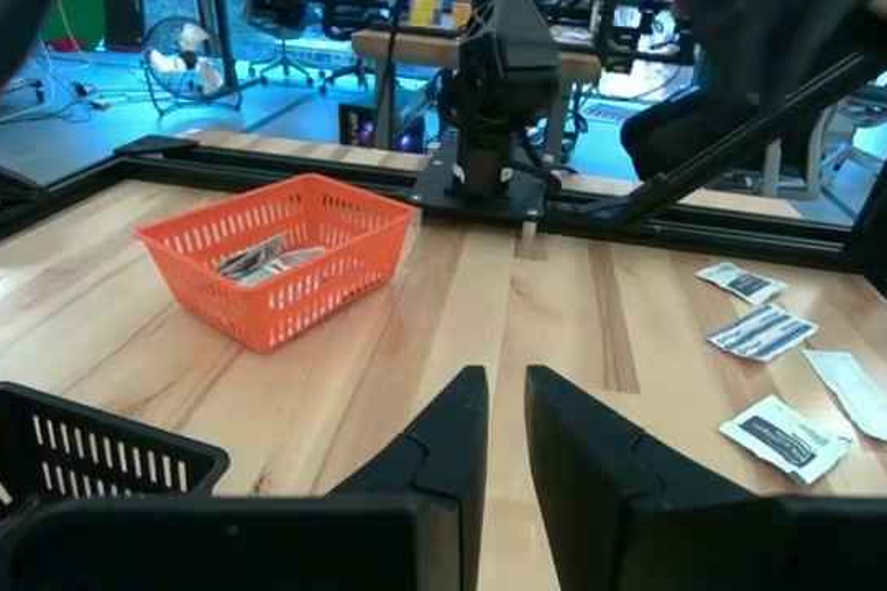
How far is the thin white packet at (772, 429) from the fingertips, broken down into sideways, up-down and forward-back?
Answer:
Right 6.8 inches, then down 4.8 inches, then forward 6.7 inches.
